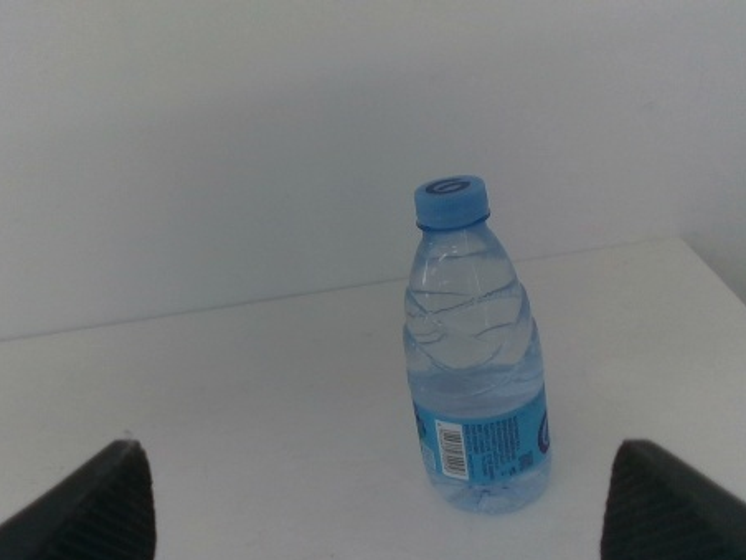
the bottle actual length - 16 cm
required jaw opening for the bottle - 6 cm
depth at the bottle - 33 cm
